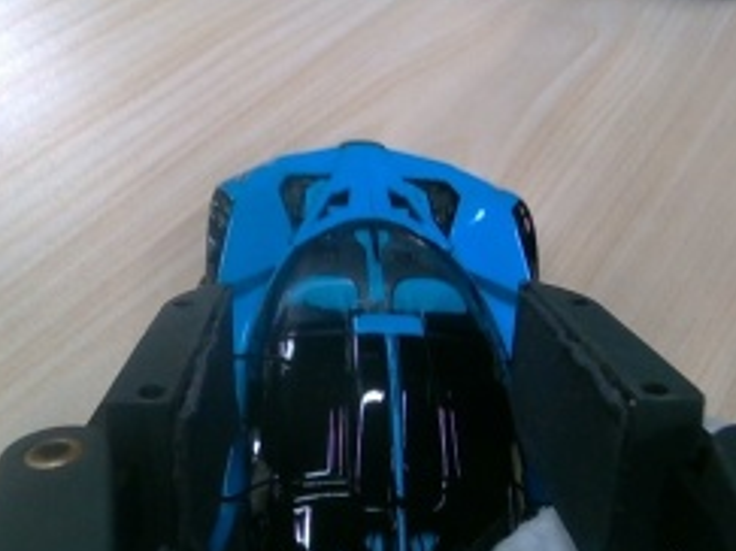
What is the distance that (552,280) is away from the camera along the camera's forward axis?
0.16m

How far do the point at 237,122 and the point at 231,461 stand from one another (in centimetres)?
11.8

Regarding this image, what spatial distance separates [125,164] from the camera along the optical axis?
0.17 meters

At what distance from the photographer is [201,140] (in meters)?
0.17

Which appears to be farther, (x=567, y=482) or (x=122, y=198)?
(x=122, y=198)

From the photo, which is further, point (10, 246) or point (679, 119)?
point (679, 119)

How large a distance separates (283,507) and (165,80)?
14.6 cm

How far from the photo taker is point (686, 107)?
20.4 centimetres

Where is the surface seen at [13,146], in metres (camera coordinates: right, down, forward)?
(-0.094, -0.034, 0.167)

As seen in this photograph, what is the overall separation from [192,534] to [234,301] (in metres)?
0.04

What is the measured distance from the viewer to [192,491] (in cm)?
6.8

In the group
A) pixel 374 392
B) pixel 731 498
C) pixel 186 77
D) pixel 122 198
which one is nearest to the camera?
pixel 731 498

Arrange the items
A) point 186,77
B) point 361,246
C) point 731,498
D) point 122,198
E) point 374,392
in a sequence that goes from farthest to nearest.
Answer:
point 186,77
point 122,198
point 361,246
point 374,392
point 731,498

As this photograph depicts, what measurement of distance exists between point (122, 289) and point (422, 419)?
88 mm

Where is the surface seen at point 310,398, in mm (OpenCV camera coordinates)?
(-8, 17, 88)

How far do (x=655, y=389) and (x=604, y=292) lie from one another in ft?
0.32

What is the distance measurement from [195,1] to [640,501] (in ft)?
0.66

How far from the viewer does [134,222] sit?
0.516 feet

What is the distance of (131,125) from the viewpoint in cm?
17.6

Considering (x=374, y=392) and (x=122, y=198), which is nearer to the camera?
(x=374, y=392)

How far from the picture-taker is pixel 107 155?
0.554 feet

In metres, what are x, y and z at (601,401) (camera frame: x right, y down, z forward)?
(0.024, 0.013, 0.070)

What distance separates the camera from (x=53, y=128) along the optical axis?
0.17 meters
